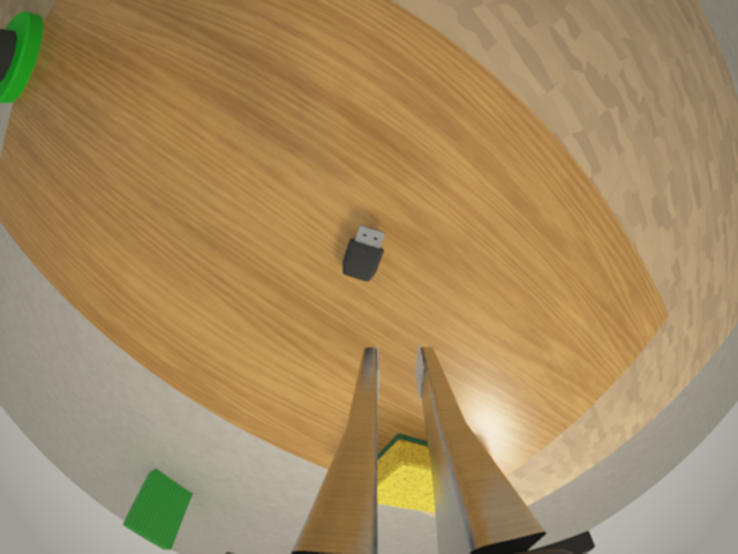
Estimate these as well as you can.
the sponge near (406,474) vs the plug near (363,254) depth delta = 3.9 centimetres
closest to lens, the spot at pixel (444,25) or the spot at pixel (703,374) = The spot at pixel (444,25)
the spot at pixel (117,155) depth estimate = 14.5 centimetres
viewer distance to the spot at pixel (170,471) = 138.6 centimetres
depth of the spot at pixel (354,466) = 6.8 centimetres
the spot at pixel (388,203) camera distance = 16.3 centimetres
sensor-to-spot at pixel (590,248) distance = 17.2 centimetres
